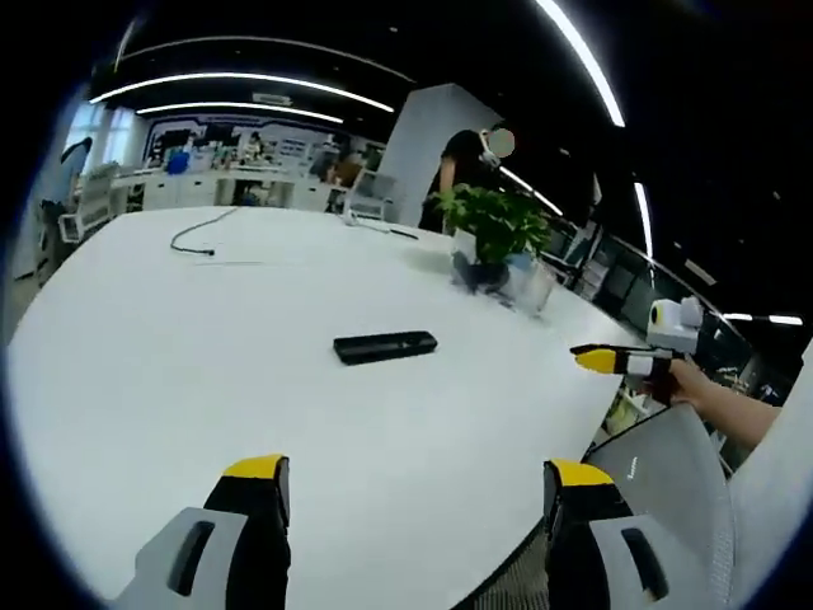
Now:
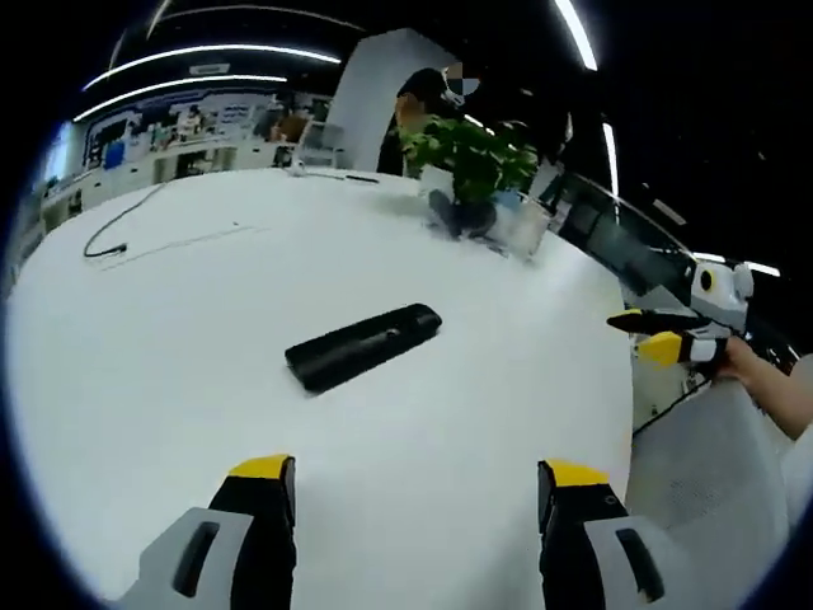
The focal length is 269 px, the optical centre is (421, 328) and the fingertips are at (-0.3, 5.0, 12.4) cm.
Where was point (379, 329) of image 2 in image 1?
[394, 340]
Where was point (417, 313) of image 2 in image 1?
[423, 336]
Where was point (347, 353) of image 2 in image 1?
[371, 349]
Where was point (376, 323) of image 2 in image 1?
[394, 336]
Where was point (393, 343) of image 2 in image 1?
[401, 350]
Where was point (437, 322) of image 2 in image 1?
[434, 344]
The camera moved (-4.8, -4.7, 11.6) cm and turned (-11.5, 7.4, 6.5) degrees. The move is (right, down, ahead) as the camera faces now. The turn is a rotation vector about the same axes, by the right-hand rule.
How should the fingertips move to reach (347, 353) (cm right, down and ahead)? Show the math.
Same point in image 1: (371, 349)
Lens distortion: small
Corrected for the turn = (371, 349) rotated by (11.5, -7.4, -6.5) degrees = (333, 302)
Shift in y = 302 − 353 = -51 px
Pixels from centre = 302 − 328 = -26 px
Depth = (focal length × move down − pixels from centre × move ahead) / shift = (269 × (-4.7) − (-26) × 11.6) / (-51) = (-1264.3 − (-301.6)) / (-51) = -962.7 / (-51) = 18.9 cm
Right of the camera = (x − centre x) × depth / focal length = (347 − 421) × 18.9 / 269 = -5.2 cm
Down from the camera = (y − centre y) × depth / focal length = (353 − 328) × 18.9 / 269 = 1.8 cm
Offset = (right, down, depth) − fingertips = (-5.2, 1.8, 18.9) − (-0.3, 5.0, 12.4) = (-4.9, -3.2, 6.5) cm
Would the fingertips close on that exact spot? no
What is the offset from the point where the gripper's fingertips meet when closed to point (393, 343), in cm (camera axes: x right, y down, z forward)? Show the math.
Same point in image 1: (401, 350)
Lens distortion: small
Corrected for the turn = (401, 350) rotated by (11.5, -7.4, -6.5) degrees = (365, 300)
Shift in y = 300 − 343 = -43 px
Pixels from centre = 300 − 328 = -28 px
Depth = (focal length × move down − pixels from centre × move ahead) / shift = (269 × (-4.7) − (-28) × 11.6) / (-43) = (-1264.3 − (-324.8)) / (-43) = -939.5 / (-43) = 21.8 cm
Right of the camera = (x − centre x) × depth / focal length = (393 − 421) × 21.8 / 269 = -2.3 cm
Down from the camera = (y − centre y) × depth / focal length = (343 − 328) × 21.8 / 269 = 1.2 cm
Offset = (right, down, depth) − fingertips = (-2.3, 1.2, 21.8) − (-0.3, 5.0, 12.4) = (-2.0, -3.8, 9.4) cm
Would the fingertips close on that exact spot? no
